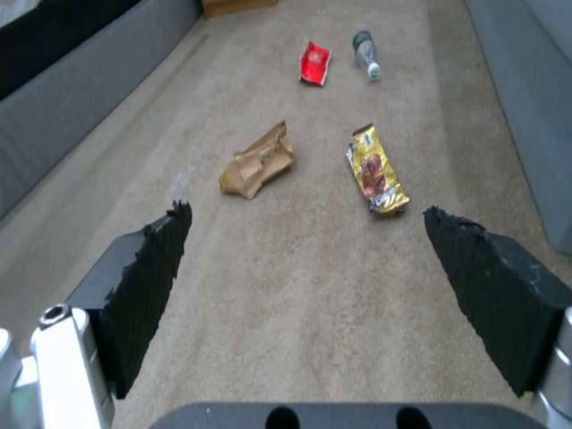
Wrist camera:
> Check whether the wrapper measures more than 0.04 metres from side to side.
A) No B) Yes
B
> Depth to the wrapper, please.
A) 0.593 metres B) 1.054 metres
A
